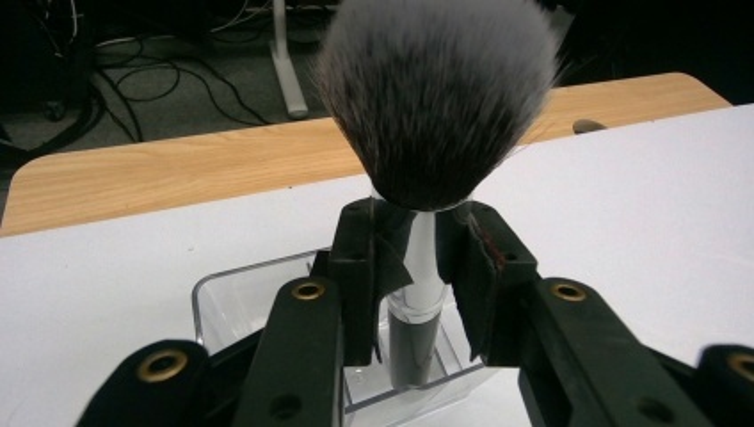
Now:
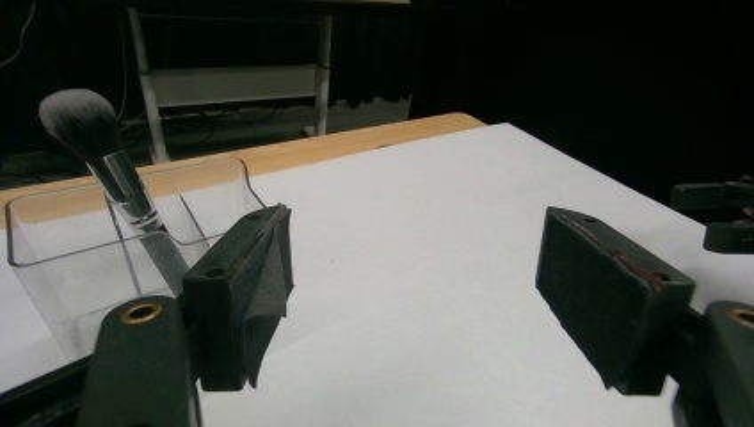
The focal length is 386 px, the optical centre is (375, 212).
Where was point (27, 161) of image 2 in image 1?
[162, 44]
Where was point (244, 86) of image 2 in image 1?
out of view
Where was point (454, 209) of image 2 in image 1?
[699, 256]
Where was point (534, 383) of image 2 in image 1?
out of view
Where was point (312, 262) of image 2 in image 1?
hidden
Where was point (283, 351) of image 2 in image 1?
out of view
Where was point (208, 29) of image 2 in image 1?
out of view
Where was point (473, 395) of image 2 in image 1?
out of view
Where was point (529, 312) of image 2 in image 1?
out of view
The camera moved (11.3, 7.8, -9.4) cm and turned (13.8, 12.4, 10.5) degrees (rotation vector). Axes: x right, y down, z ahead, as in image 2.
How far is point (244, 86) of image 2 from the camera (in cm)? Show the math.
Match in image 1: out of view, so can't triangulate
Depth ≈ 166.1 cm
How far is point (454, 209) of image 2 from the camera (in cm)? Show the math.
Match in image 1: (699, 256)
Lens distortion: small
With the camera's turn undone = (699, 256) rotated by (-13.8, -12.4, -10.5) degrees = (596, 293)
Shift in x = 596 - 454 = 142 px
Pixels from centre = 596 - 375 = 221 px
Depth = (focal length * move right - pixels from centre * move ahead) / shift = (386 * 11.3 - 221 * (-9.4)) / 142 = (4361.8 - (-2077.4)) / 142 = 6439.2 / 142 = 45.3 cm
